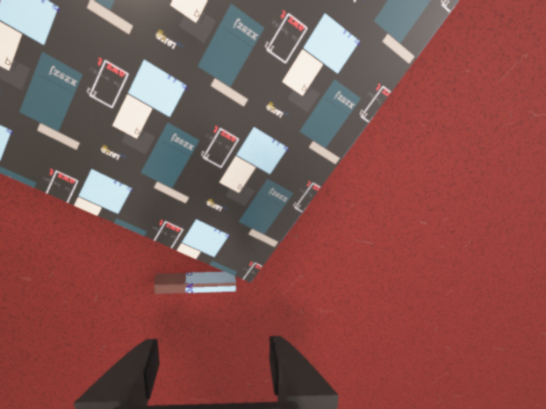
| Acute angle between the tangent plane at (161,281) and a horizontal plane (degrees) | 88 degrees |
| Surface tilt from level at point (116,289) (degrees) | 0 degrees |
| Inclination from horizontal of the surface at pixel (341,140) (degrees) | 0 degrees |
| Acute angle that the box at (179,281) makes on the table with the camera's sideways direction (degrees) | 5 degrees |
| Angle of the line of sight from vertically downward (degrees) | 28 degrees |
